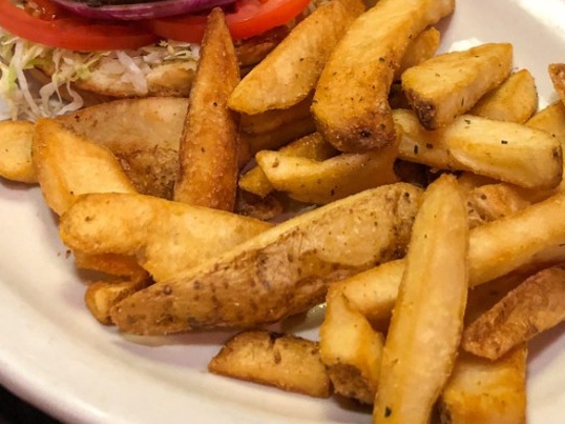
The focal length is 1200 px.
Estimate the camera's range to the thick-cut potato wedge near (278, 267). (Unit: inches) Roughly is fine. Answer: 13
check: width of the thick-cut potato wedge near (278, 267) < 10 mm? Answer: No
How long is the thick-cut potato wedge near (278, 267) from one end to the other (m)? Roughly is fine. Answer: 0.09
